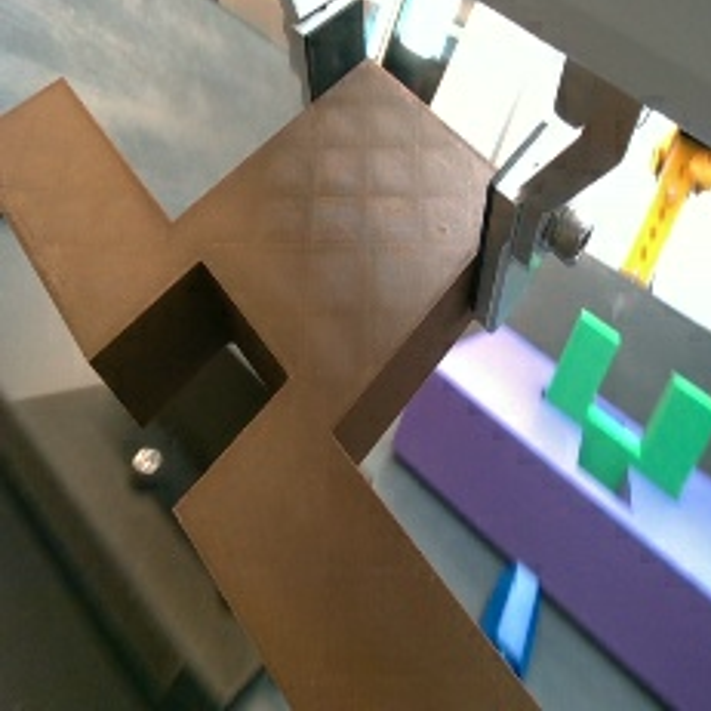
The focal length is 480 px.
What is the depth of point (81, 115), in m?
0.139
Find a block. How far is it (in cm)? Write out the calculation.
Location: (509, 617)
Opposite edges: (485, 615), (537, 622)
Size in pixels = sqrt((537 - 485)**2 + (622 - 615)**2) = 52 px
Actual size ~ 2.4 cm
Depth = focal length * actual size / size in pixels = 480 * 2.4 / 52 = 22.2 cm
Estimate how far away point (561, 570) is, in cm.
26.3
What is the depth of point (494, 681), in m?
0.082
